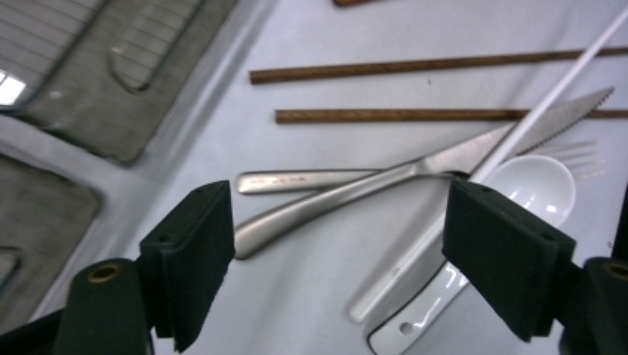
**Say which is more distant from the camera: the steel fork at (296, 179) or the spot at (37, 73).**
steel fork at (296, 179)

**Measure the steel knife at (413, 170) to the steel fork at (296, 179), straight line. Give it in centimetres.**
6.4

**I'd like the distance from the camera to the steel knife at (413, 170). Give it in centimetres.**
17.3

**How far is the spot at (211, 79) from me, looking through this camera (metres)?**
0.196

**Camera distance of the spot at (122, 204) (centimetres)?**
17.6

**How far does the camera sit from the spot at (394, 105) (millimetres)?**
195

